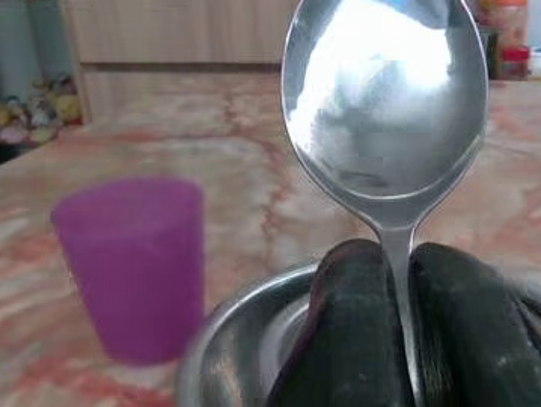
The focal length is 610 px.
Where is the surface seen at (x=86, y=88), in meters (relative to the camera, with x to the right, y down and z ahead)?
(-0.369, -0.233, 1.269)

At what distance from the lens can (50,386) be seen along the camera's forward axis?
30.3 centimetres

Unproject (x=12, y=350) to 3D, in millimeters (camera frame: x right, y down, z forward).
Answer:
(-136, 78, 333)

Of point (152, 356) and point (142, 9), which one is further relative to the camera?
point (142, 9)

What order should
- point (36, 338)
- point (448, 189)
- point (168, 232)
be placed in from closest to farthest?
point (448, 189)
point (168, 232)
point (36, 338)

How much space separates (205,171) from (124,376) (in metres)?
0.305

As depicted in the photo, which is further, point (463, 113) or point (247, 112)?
point (247, 112)

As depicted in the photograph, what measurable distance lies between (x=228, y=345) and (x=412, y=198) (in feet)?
0.524

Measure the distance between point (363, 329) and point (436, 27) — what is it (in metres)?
0.077

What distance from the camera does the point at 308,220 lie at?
1.514 feet

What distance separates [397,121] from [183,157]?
0.526m

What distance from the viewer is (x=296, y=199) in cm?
50.6

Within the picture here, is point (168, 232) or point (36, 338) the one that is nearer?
point (168, 232)

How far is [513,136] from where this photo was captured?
0.640 m

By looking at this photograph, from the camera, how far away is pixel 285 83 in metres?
0.125

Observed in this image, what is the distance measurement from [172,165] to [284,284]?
34.5cm

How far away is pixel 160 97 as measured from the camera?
88.6 centimetres

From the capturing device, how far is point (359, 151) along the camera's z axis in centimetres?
11.9

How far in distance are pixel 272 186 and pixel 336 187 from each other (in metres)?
0.422

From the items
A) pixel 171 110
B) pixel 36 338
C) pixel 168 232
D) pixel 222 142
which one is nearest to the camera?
pixel 168 232

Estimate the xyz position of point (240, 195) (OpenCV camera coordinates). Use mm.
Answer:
(-26, -8, 521)

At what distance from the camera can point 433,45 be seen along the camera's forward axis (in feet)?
0.397

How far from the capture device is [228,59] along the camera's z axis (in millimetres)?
1141
